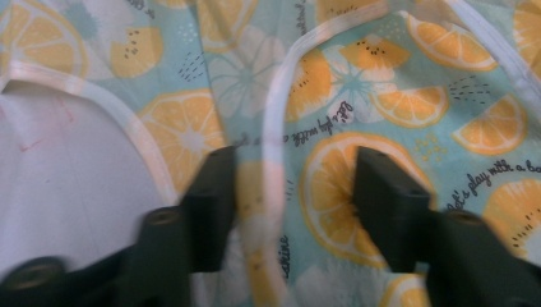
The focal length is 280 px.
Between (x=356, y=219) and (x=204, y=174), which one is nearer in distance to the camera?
(x=204, y=174)

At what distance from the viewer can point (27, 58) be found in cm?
13.5

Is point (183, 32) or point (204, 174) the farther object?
point (183, 32)

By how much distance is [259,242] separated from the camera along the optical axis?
100 mm

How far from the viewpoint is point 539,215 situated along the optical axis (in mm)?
105

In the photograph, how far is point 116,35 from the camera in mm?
138

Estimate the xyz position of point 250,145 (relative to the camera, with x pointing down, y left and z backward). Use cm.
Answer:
(-0.3, 0.8, -11.3)

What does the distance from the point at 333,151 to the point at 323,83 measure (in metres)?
0.032

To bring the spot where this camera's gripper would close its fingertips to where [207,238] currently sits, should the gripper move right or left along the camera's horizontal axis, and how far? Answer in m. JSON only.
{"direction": "left", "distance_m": 0.025}

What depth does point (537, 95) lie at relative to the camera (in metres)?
0.122

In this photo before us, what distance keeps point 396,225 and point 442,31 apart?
4.53 inches

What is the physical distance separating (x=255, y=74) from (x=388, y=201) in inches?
3.25

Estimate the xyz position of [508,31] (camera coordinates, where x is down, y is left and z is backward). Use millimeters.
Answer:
(-59, -116, -134)

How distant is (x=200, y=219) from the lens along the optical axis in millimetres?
69

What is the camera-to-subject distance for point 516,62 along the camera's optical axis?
128 millimetres

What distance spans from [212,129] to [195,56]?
0.038 m

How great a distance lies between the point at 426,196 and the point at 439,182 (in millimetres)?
52

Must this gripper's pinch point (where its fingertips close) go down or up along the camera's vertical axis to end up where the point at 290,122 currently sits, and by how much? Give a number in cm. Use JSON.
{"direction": "up", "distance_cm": 2.0}

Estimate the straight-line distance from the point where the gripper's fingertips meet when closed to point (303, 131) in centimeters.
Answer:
1.7

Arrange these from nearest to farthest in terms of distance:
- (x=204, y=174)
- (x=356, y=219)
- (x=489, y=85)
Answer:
(x=204, y=174) < (x=356, y=219) < (x=489, y=85)

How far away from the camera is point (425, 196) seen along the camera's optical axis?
0.066 metres

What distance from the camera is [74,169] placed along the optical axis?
11.4 centimetres

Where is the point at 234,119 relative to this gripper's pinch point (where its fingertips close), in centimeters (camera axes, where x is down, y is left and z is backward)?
(-2.1, 2.4, -0.7)

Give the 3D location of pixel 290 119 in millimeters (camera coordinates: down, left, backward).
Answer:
(-14, -9, -118)

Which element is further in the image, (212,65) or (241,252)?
(212,65)

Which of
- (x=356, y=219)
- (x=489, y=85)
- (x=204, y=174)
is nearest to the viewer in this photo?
(x=204, y=174)

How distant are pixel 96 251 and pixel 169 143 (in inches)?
1.90
